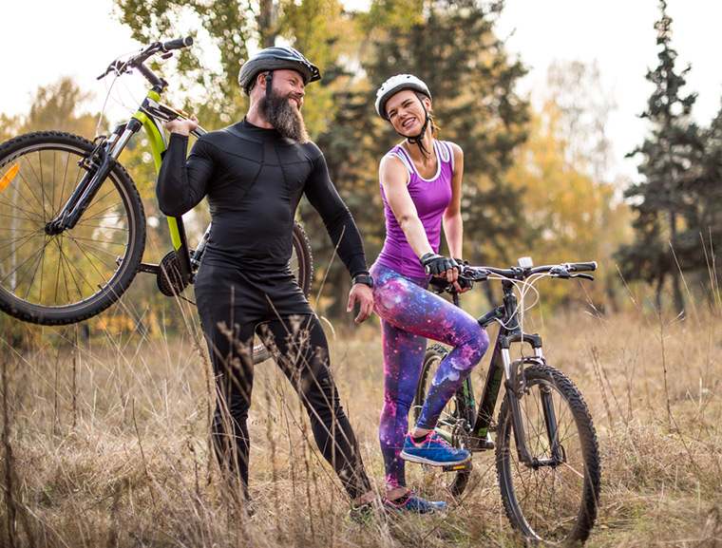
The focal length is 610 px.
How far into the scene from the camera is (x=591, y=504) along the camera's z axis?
8.14 ft

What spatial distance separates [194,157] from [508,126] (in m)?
16.2

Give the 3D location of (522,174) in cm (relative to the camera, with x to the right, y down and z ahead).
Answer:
(597, -368, 2259)

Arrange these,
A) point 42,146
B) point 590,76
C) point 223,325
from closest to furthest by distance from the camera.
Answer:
point 223,325, point 42,146, point 590,76

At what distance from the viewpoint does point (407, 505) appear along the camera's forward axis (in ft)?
10.4

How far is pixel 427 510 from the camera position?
3158 millimetres

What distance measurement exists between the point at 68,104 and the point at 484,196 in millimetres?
11418

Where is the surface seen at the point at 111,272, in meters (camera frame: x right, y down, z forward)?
(-1.33, -0.01, 3.27)

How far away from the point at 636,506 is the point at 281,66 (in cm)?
284

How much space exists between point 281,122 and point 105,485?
8.24ft

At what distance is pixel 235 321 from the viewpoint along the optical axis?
287 centimetres

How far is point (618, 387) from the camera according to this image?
603 centimetres

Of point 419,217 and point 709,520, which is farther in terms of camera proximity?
point 419,217

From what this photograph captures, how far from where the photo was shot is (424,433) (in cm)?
309

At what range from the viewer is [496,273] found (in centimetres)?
292

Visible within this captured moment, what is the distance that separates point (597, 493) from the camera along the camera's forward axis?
2.47 metres

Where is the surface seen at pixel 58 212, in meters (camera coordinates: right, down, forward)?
(-1.53, -0.31, 3.10)

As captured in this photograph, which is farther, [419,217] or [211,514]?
[419,217]

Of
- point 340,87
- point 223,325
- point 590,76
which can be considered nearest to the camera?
point 223,325

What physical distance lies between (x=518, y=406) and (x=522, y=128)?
16.7 metres

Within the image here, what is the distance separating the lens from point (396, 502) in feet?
10.5

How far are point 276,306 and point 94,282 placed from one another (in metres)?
1.23

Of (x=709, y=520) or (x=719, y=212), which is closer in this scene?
(x=709, y=520)
